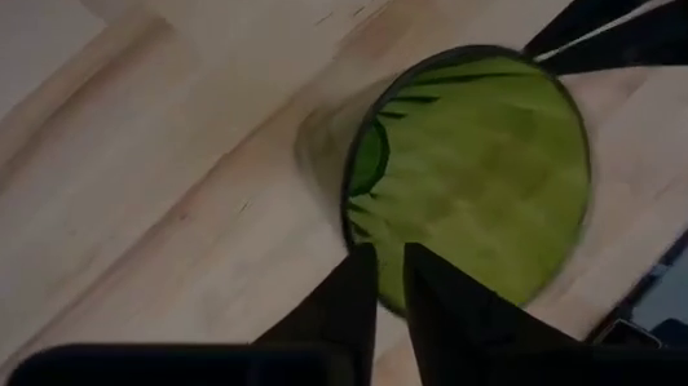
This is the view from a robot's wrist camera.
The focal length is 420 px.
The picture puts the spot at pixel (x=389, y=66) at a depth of 277 millimetres.
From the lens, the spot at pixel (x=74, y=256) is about 246 millimetres away.
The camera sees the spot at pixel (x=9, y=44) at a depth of 218 millimetres.
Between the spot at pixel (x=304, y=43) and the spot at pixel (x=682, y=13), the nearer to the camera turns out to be the spot at pixel (x=682, y=13).
